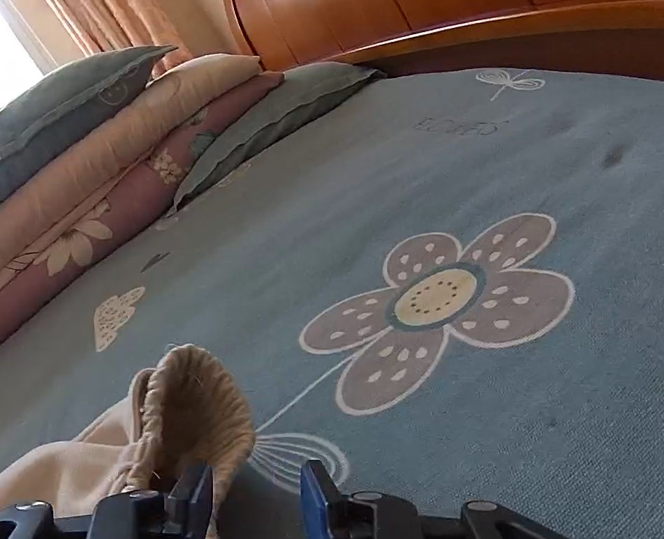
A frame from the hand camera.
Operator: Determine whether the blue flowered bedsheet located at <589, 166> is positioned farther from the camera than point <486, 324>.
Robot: yes
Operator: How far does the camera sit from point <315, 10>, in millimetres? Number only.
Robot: 935
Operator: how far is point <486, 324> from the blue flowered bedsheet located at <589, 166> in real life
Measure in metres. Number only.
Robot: 0.139
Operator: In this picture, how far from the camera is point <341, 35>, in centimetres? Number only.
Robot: 90.5
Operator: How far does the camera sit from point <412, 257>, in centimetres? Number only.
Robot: 31.0
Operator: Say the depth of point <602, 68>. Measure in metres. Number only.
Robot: 0.428
